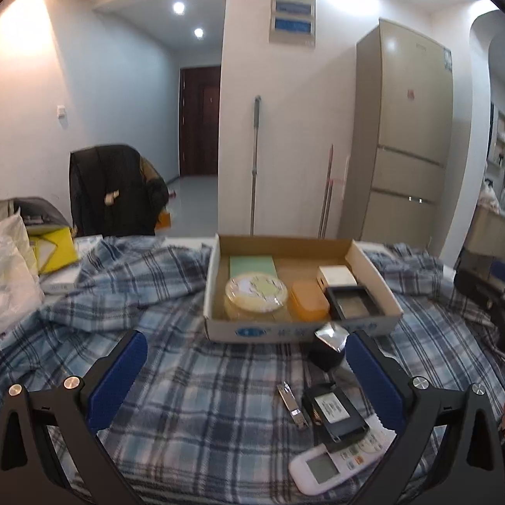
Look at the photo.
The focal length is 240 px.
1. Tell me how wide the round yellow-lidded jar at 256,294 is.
~68 mm
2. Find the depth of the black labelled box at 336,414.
~156 mm
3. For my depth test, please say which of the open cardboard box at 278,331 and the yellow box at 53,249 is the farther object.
The yellow box
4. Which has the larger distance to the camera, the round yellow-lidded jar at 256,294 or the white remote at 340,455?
The round yellow-lidded jar
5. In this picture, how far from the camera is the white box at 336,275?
~337 mm
